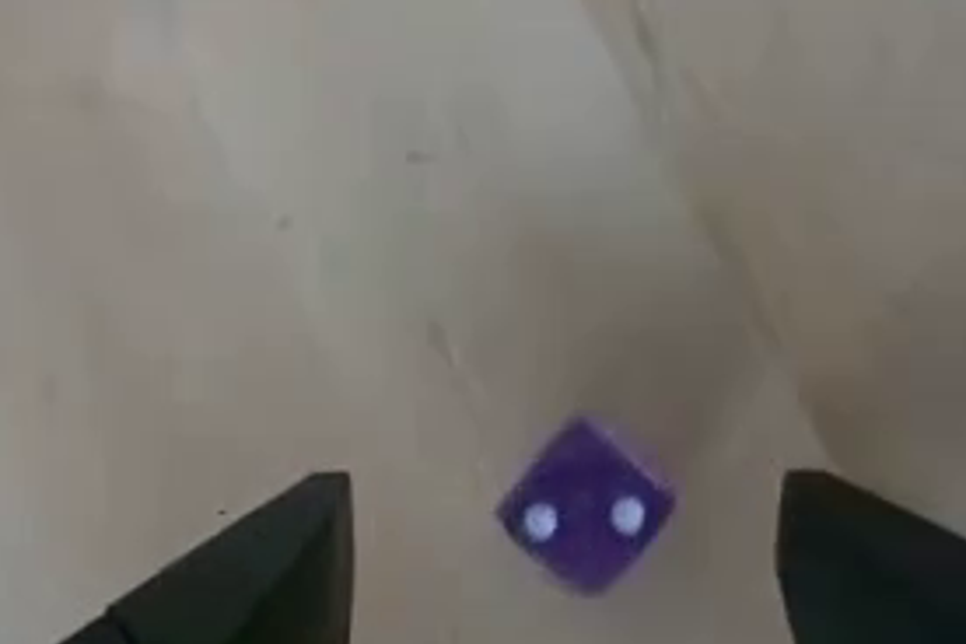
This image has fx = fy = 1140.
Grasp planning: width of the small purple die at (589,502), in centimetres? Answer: Best guess: 1.3 centimetres.
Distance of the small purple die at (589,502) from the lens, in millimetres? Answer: Looks like 104 millimetres.
